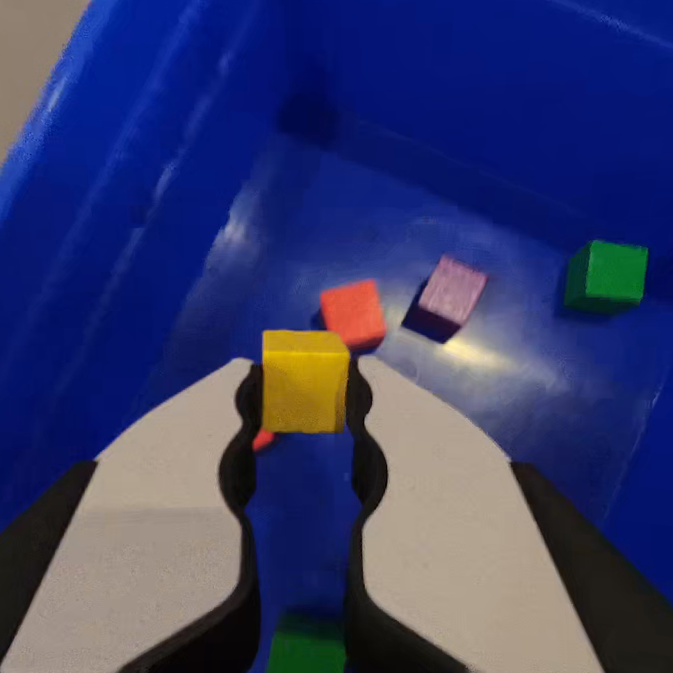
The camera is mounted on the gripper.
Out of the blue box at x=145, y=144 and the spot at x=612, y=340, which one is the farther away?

the spot at x=612, y=340

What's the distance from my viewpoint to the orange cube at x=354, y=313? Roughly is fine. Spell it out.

eight inches

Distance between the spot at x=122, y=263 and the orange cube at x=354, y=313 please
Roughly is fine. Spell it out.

three inches

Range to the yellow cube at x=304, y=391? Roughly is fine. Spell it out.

five inches

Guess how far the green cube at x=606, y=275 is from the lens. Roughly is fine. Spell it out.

eight inches

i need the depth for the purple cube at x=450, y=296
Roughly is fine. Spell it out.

eight inches

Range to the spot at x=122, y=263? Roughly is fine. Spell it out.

seven inches

